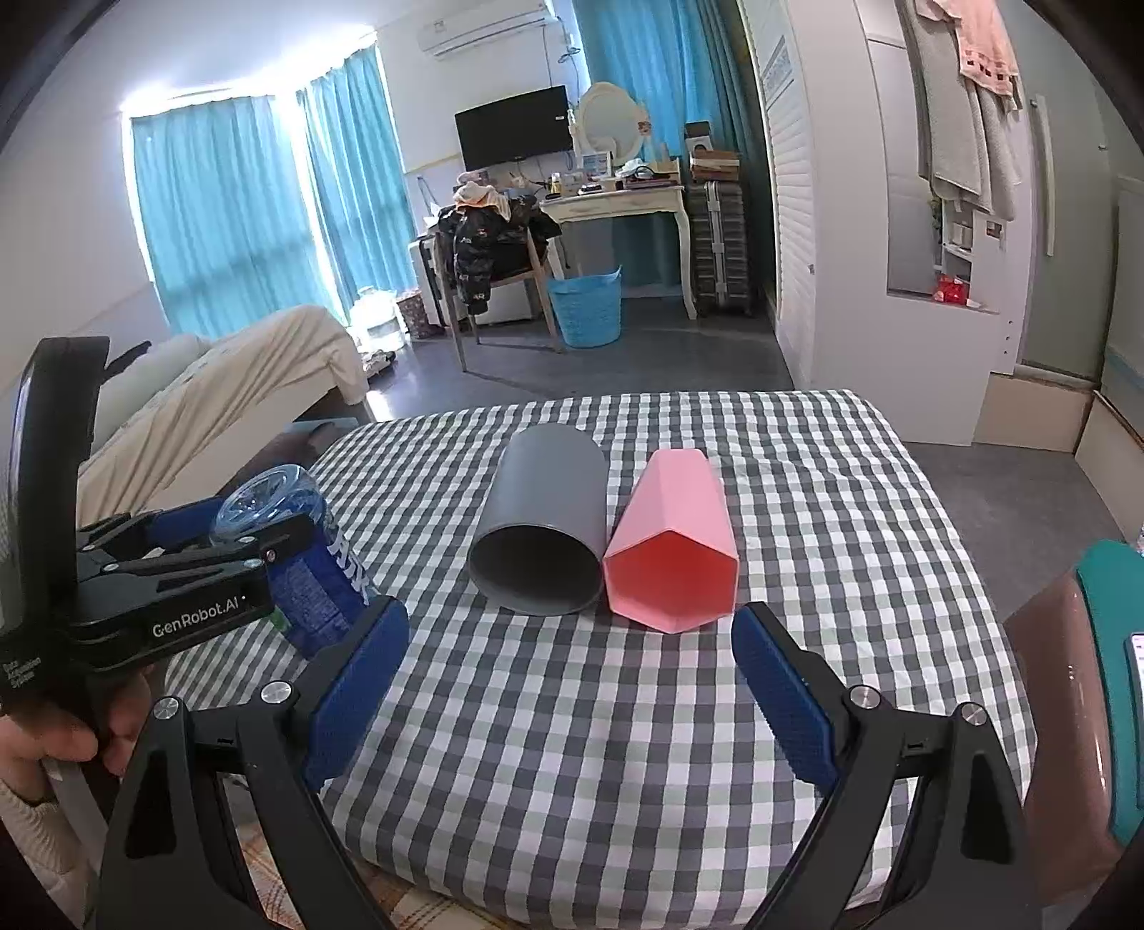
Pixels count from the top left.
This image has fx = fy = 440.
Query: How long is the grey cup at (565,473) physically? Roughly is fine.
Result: around 5 in
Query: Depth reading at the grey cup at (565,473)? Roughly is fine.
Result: Roughly 9 in from the viewpoint.
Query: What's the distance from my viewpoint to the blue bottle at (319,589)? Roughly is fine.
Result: I'd say 8 in.
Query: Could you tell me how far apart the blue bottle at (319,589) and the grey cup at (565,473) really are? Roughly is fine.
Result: The distance is about 6 in.
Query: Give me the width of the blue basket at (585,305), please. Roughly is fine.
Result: 12 in
